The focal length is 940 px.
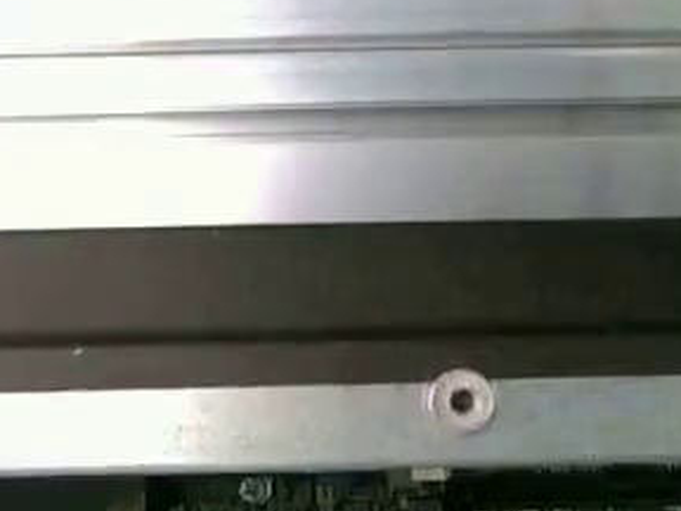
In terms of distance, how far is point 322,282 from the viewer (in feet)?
0.230

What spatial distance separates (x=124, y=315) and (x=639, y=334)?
0.038 m

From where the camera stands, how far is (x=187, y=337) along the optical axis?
7.2cm

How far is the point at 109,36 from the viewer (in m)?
0.259

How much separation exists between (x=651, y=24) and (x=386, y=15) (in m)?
0.071

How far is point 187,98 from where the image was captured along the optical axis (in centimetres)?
25.8

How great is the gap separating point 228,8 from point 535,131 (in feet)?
0.287

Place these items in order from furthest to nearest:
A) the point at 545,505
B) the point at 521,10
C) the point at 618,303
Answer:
the point at 521,10
the point at 545,505
the point at 618,303

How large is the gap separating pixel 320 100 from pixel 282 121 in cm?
1.2

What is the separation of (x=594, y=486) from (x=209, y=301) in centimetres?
16.3

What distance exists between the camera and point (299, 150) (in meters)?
0.255

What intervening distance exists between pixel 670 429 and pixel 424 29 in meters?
0.197

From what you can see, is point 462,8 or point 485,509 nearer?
point 485,509

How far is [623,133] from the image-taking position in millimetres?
246

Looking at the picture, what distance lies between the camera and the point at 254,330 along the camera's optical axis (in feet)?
0.233

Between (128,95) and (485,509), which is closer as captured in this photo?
(485,509)

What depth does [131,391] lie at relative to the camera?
0.073m

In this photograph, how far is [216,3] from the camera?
256mm

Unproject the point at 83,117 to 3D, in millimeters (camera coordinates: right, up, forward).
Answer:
(-67, 36, 260)

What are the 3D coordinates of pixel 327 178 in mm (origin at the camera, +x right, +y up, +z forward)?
(-3, 20, 254)

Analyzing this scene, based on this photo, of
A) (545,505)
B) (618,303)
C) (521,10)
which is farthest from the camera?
(521,10)

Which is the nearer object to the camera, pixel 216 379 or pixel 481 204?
pixel 216 379

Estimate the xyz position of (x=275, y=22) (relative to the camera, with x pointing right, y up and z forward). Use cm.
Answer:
(-1.6, 6.2, 25.5)
